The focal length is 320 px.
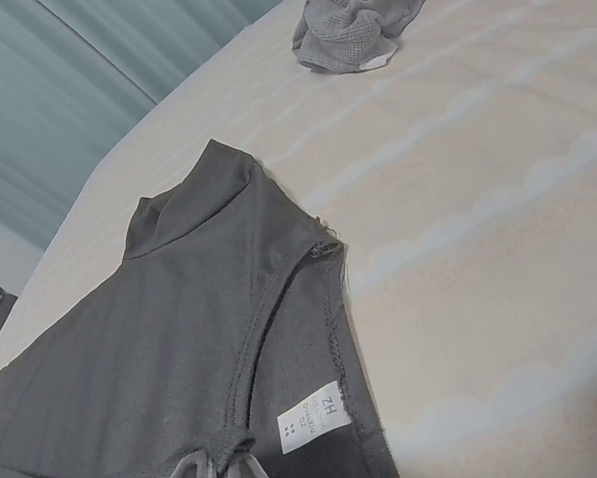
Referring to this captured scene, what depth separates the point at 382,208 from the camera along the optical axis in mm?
183

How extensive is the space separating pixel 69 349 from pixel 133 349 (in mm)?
148

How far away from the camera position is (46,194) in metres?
1.729

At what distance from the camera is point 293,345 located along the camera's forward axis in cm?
15.1

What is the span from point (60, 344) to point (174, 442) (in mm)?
282

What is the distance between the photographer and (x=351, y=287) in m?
0.161

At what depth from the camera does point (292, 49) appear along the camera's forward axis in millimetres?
431

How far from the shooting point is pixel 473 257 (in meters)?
0.138

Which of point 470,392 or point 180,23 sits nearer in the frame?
point 470,392

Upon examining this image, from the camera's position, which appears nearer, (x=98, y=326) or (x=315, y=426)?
(x=315, y=426)

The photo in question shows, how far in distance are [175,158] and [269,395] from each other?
42.7 centimetres

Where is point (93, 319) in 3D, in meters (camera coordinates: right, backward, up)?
(-0.219, -0.291, -0.084)

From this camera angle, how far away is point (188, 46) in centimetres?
130.7

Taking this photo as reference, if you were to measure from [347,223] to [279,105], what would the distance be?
0.721 feet

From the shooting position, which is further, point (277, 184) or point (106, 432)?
point (277, 184)

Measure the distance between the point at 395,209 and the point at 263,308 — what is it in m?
0.089

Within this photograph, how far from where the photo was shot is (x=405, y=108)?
0.227m

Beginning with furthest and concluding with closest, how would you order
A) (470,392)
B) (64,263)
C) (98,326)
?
(64,263) > (98,326) > (470,392)

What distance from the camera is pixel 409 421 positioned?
10.8 centimetres

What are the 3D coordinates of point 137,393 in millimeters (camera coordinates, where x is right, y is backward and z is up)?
(-105, -180, -103)

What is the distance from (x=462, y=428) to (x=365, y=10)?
0.318 metres

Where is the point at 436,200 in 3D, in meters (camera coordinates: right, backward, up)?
(0.071, -0.167, 0.020)

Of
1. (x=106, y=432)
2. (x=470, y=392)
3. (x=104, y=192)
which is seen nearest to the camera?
(x=470, y=392)
